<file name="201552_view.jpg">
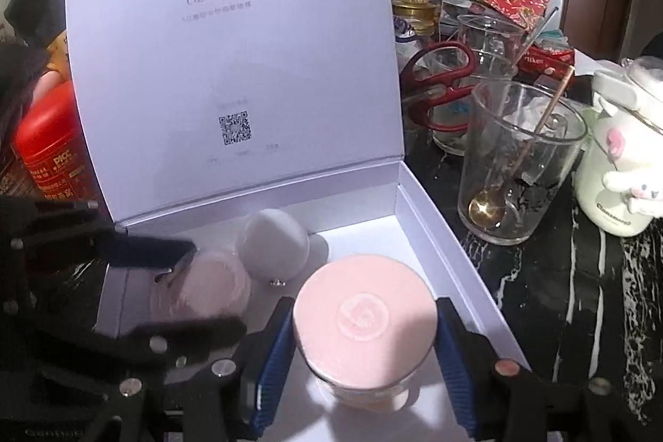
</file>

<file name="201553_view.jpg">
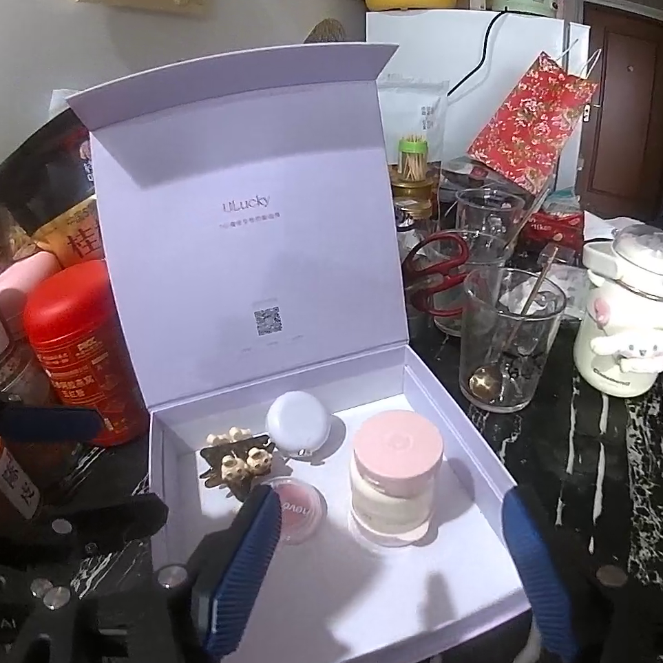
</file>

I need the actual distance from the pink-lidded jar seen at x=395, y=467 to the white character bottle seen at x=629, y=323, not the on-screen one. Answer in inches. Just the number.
10.0
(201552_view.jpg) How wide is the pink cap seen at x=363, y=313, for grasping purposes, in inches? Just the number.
1.9
